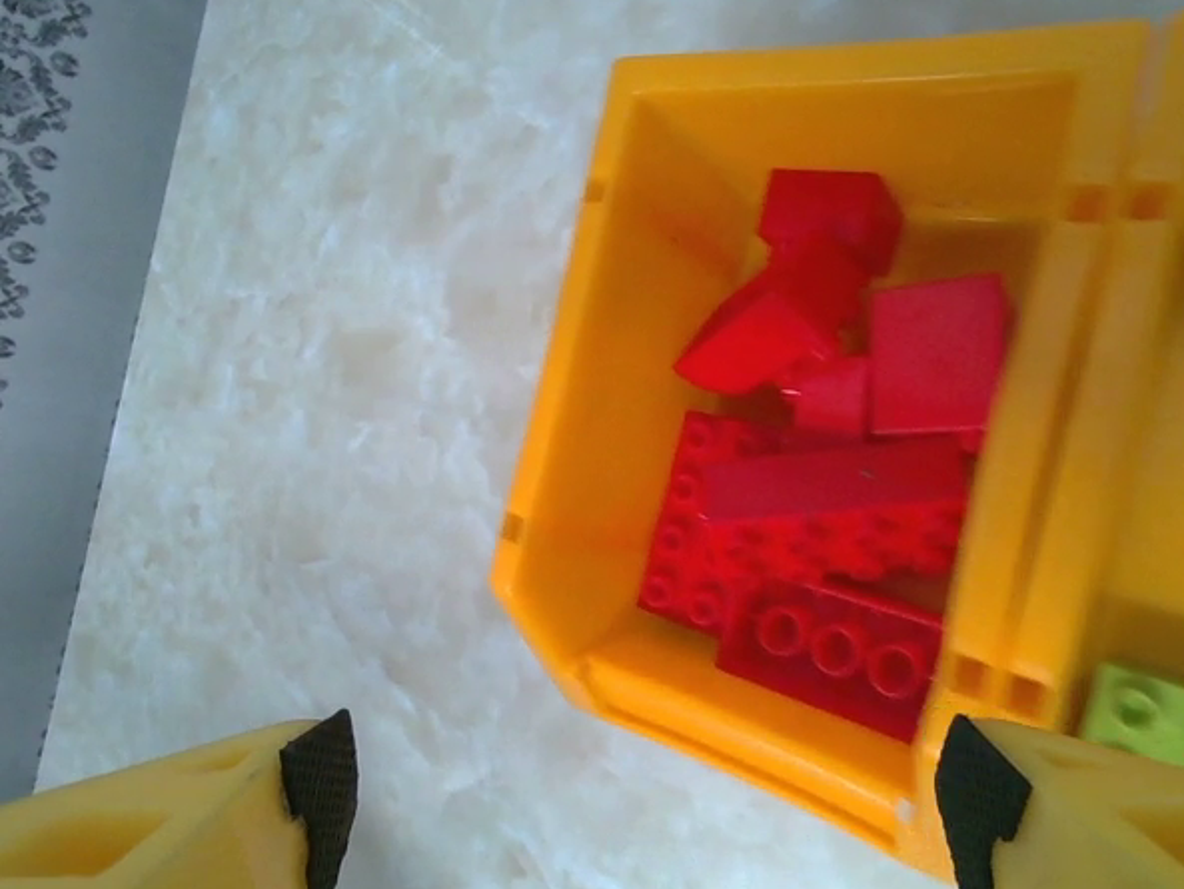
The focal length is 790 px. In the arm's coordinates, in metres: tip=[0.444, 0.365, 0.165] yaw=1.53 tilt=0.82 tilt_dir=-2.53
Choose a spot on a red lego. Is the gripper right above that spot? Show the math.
Red lego: at (845, 204)
Where the gripper would land: (911, 671)
Offset right in the image ≈ -0.007 m
Offset up in the image ≈ 0.123 m
Image right, in the arm's axes = (cos(yaw), sin(yaw)) = (cos(1.53), sin(1.53)) = (0.041, 0.999)
Image up, in the arm's axes = (-sin(yaw), cos(yaw)) = (-0.999, 0.041)
Move = offset right × image right + offset up × image up = -0.007 × (0.041, 0.999) + 0.123 × (-0.999, 0.041) = (-0.123, -0.002) m
Target = tip + move = (0.444, 0.365) + (-0.123, -0.002) = (0.321, 0.363) m
Distance to move = √((-0.123)² + (-0.002)²) = 0.123 m
Lined up (within 0.02 m)? 0.123 ≥ 0.02, so no
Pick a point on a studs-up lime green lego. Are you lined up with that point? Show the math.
Studs-up lime green lego: at (1155, 718)
Where the gripper would land: (911, 671)
Offset right in the image ≈ 0.051 m
Offset up in the image ≈ -0.008 m
Image right, in the arm's axes = (cos(yaw), sin(yaw)) = (cos(1.53), sin(1.53)) = (0.041, 0.999)
Image up, in the arm's axes = (-sin(yaw), cos(yaw)) = (-0.999, 0.041)
Move = offset right × image right + offset up × image up = 0.051 × (0.041, 0.999) + (-0.008) × (-0.999, 0.041) = (0.010, 0.051) m
Target = tip + move = (0.444, 0.365) + (0.010, 0.051) = (0.454, 0.416) m
Distance to move = √(0.010² + 0.051²) = 0.052 m
Lined up (within 0.02 m)? 0.052 ≥ 0.02, so no
